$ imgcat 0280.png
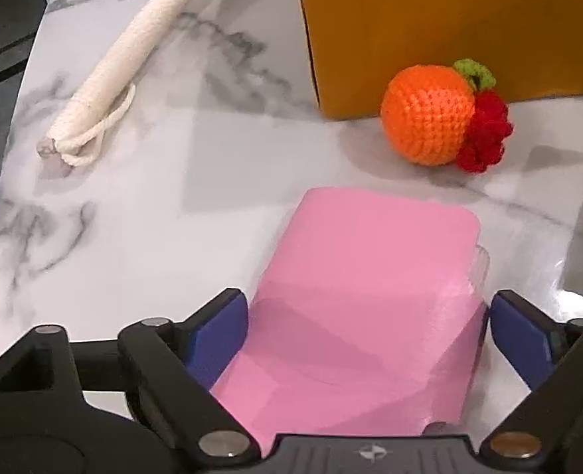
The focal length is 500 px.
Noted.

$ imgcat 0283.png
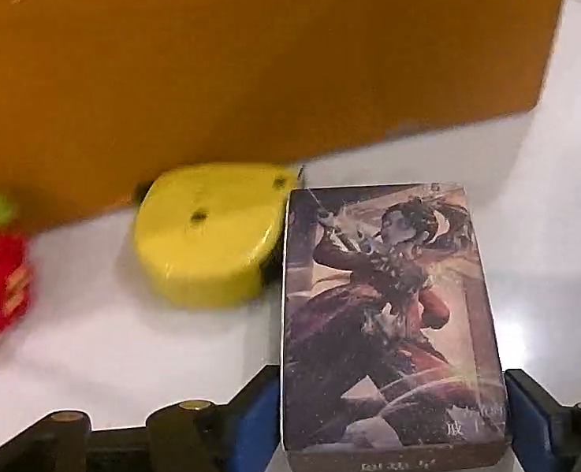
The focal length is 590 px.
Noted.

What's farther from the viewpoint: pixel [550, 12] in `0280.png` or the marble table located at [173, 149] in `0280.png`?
The marble table located at [173, 149] in `0280.png`.

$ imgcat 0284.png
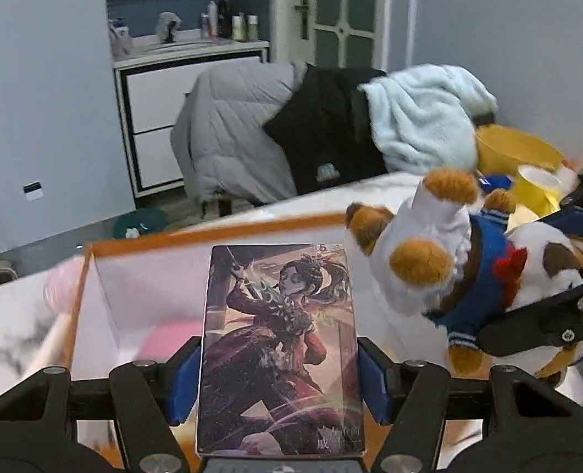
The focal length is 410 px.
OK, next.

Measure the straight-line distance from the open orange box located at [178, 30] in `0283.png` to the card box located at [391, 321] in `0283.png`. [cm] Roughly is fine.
About 10 centimeters.

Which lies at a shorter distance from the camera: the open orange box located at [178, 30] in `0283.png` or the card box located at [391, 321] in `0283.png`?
The card box.

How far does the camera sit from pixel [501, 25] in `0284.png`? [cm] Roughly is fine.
About 80 centimeters.

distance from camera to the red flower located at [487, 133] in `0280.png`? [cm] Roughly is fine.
About 17 centimeters.

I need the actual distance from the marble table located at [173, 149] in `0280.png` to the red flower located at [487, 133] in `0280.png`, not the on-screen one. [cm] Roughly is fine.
About 14 centimeters.

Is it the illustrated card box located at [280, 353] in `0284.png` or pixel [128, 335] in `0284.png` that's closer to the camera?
The illustrated card box located at [280, 353] in `0284.png`.

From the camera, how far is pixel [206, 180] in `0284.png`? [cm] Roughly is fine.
About 91 centimeters.

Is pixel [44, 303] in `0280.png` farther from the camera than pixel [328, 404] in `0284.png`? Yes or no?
Yes.

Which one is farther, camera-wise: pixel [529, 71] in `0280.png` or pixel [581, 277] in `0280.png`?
Pixel [529, 71] in `0280.png`.

